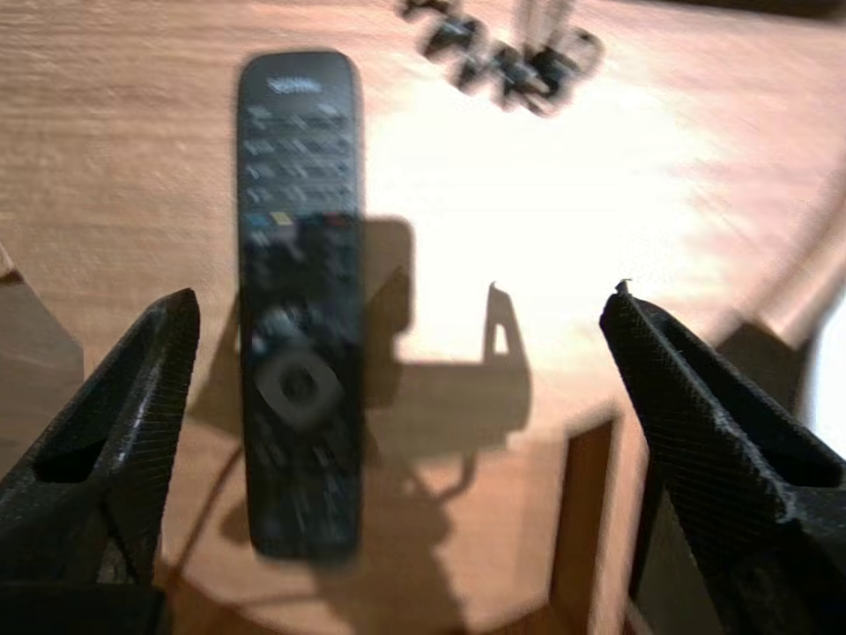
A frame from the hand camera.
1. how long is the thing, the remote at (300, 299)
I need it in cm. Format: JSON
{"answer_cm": 19.3}
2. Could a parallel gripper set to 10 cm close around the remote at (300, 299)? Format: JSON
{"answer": true}
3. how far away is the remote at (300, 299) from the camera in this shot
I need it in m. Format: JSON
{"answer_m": 0.213}
